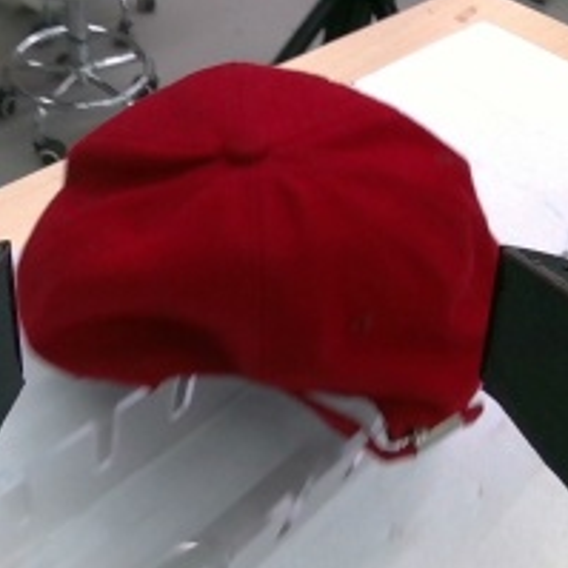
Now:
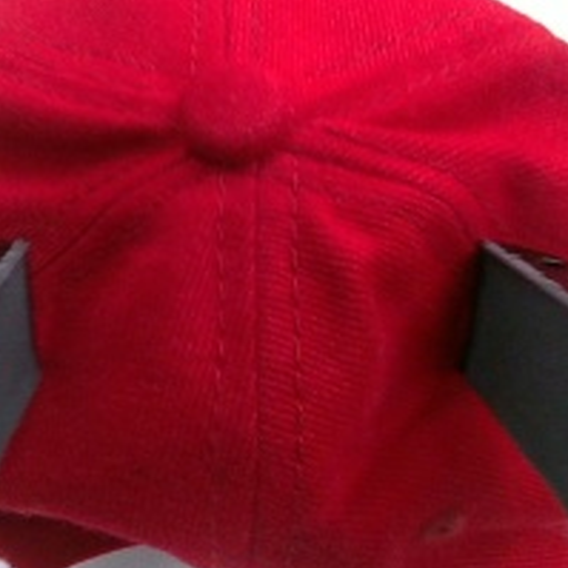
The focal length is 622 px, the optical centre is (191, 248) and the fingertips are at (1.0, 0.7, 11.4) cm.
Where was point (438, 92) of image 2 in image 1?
[339, 134]
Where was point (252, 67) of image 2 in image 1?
[254, 127]
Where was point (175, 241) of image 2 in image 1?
[221, 195]
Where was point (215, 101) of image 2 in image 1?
[238, 140]
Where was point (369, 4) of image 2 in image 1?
[306, 101]
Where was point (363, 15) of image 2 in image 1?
[303, 106]
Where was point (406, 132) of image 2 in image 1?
[326, 149]
